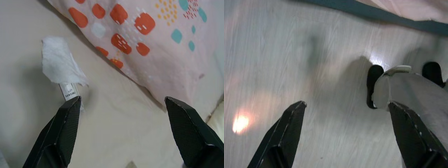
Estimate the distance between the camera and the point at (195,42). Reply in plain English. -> 29.7cm, roughly.
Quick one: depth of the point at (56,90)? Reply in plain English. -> The camera is 26.1cm from the point at (56,90).
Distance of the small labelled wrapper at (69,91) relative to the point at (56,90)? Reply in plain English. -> Close to 2.5cm.
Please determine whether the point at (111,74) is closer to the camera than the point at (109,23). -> nope
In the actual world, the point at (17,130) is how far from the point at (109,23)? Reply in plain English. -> roughly 22.8cm
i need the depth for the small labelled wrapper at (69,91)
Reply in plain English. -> That's 26.0cm.
